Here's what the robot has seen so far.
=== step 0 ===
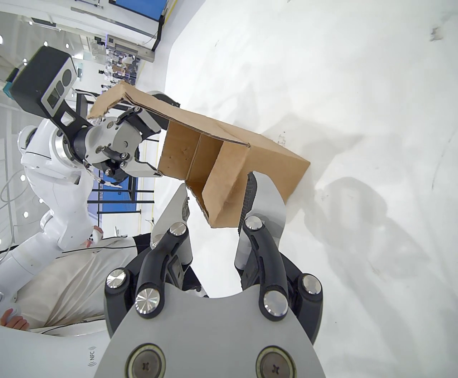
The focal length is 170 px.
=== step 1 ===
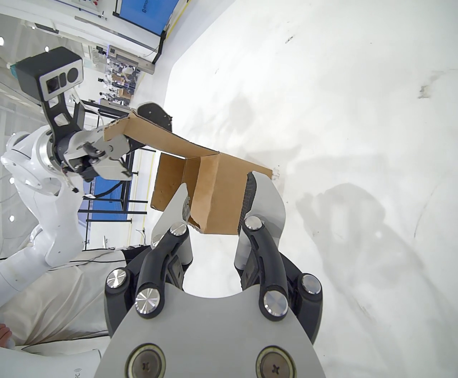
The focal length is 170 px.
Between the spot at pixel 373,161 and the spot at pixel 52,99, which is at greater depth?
the spot at pixel 52,99

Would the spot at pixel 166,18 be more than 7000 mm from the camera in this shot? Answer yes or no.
no

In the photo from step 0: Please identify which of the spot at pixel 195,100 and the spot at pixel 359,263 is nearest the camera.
the spot at pixel 359,263

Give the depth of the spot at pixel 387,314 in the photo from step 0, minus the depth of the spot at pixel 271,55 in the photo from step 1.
-115 mm

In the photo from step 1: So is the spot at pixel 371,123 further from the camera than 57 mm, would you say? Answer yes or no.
yes

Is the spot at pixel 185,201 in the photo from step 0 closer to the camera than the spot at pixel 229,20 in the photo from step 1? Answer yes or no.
yes

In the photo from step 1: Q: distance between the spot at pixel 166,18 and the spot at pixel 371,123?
4346 mm

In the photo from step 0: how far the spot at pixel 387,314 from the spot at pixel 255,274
118 mm

